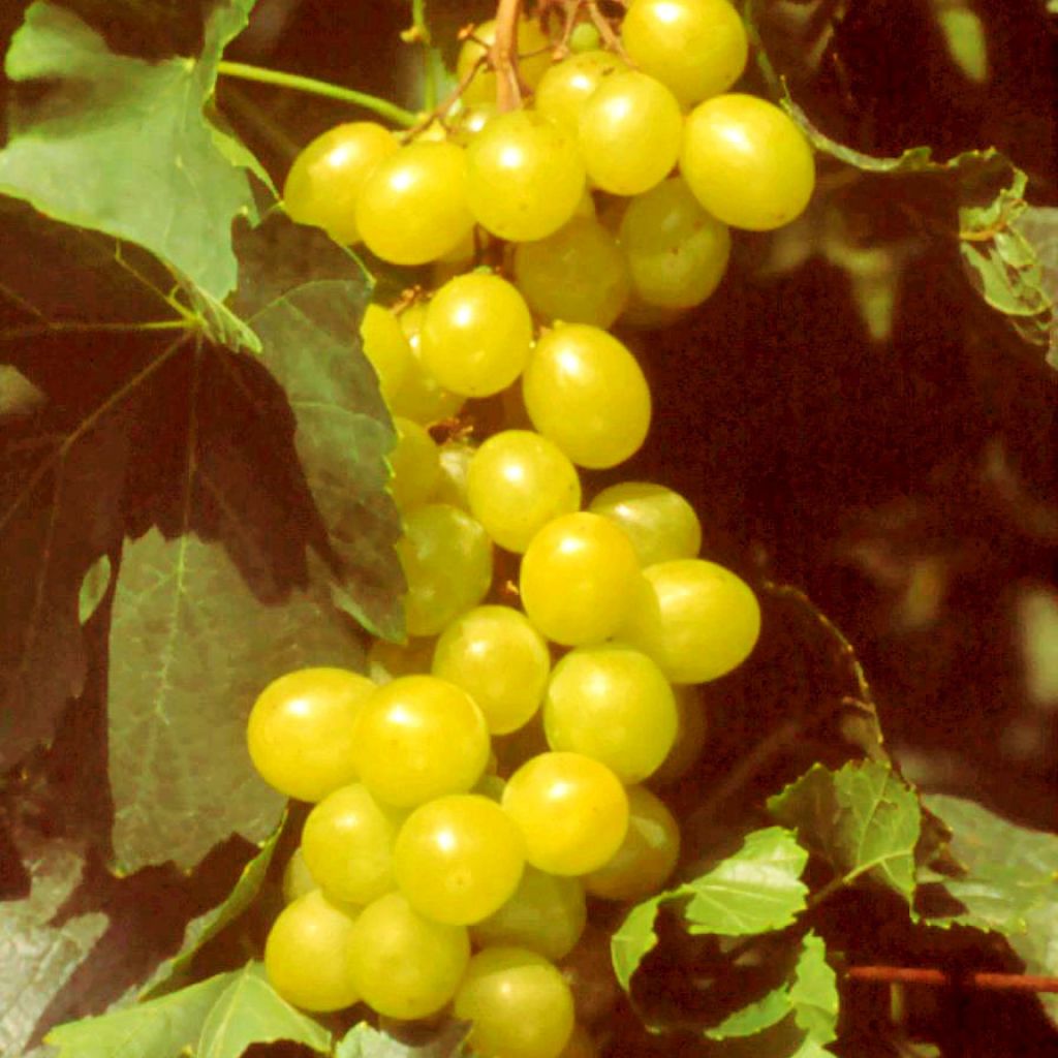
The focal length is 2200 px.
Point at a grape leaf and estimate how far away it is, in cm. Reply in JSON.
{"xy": [856, 821], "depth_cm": 33.8}
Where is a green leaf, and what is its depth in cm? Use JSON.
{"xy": [213, 921], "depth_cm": 33.7}
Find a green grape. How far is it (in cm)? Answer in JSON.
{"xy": [587, 395], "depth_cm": 33.0}
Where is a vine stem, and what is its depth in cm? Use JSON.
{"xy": [318, 90], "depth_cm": 36.7}
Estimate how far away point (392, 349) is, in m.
0.333
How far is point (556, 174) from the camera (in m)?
0.327
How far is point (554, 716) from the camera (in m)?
0.330
